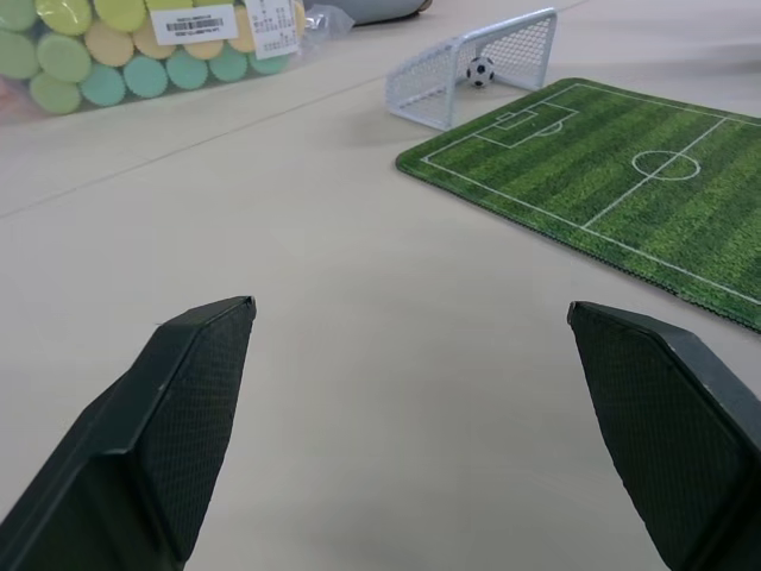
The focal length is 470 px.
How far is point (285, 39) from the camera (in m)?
0.437
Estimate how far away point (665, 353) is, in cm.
7.0
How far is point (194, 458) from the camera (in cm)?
7.0
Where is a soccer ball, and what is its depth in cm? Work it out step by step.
Position in the image: (479, 74)
Edges: (480, 56), (480, 87)
Apparent span = 87 - 56 = 31 px
Physical span ~ 2.3 cm
Distance from the camera = focal length * physical span / apparent span = 470 * 2.3 / 31 = 34.9 cm
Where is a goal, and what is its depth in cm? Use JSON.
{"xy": [421, 86], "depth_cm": 33.2}
